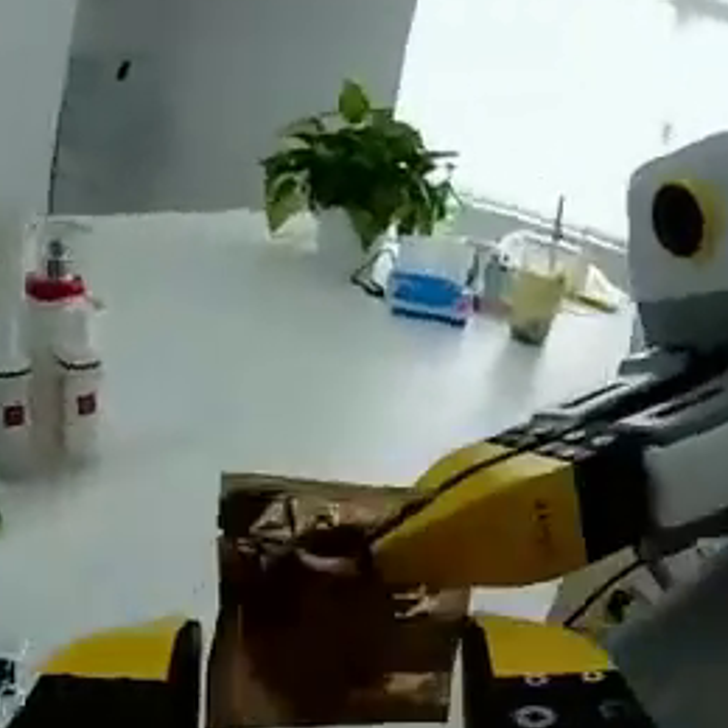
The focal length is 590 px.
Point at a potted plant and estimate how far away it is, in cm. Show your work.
Position in the image: (354, 166)
Edge pixels: (319, 234), (401, 123)
Apparent size = √((401 − 319)² + (234 − 123)²) = 138 px
Real size ≈ 27.8 cm
Depth = focal length × real size / apparent size = 590 × 27.8 / 138 = 118.9 cm
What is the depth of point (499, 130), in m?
2.309
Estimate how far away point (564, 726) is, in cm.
6.7
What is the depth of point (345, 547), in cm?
12.4
